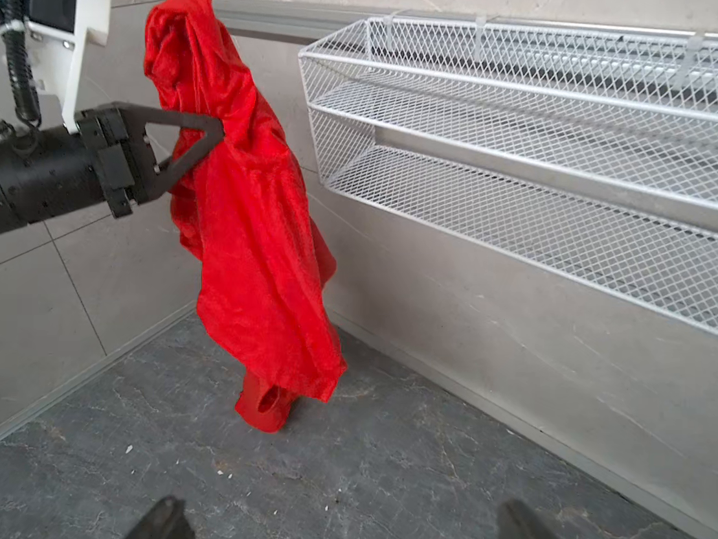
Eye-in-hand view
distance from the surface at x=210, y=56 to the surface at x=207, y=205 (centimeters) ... 11.0
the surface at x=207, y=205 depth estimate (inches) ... 14.4
